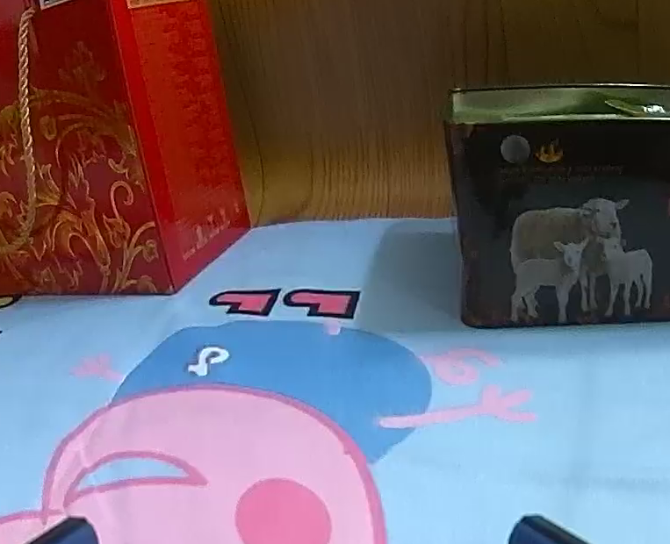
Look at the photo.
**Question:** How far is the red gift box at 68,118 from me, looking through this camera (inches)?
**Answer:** 12.7 inches

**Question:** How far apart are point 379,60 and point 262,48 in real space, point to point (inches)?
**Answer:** 3.0 inches

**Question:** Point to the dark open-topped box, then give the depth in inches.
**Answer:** 664,206, 8.9 inches

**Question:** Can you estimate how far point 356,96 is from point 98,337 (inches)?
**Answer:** 8.7 inches

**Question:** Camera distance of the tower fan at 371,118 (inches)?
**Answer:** not visible

